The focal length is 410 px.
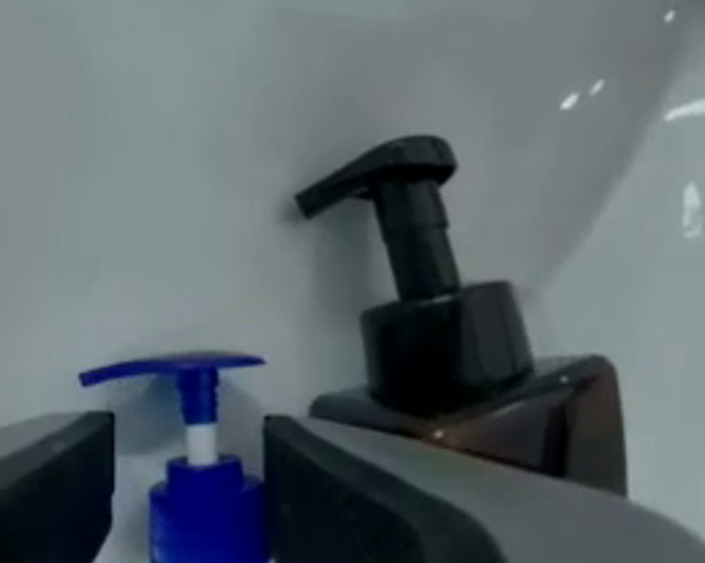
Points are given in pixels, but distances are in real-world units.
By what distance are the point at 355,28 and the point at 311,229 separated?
61 millimetres

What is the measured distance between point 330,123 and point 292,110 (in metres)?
0.01

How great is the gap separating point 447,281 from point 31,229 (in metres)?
0.10

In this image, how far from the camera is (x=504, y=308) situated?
109mm

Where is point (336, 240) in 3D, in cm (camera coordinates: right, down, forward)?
(-0.5, -1.2, 12.4)

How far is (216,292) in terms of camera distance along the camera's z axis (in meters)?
0.11

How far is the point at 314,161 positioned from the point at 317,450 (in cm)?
7.7

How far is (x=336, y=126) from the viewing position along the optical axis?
0.394ft

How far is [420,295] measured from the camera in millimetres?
107

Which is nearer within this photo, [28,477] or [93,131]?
[28,477]

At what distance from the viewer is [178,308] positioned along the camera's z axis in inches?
4.06

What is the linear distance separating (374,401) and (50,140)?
0.352ft

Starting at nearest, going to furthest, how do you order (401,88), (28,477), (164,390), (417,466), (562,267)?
1. (28,477)
2. (417,466)
3. (164,390)
4. (401,88)
5. (562,267)

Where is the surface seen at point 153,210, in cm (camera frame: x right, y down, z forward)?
(-5.0, -1.8, 9.7)

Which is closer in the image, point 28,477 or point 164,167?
point 28,477

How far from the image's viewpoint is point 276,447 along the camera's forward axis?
0.10m

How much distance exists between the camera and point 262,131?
4.37 inches

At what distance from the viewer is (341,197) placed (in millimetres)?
111

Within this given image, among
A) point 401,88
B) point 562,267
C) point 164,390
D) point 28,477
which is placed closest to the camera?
point 28,477

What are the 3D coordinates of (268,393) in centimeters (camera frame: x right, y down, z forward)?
(-2.3, 3.3, 11.9)

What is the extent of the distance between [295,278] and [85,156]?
67mm

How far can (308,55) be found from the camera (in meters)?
0.11

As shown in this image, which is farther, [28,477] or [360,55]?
[360,55]
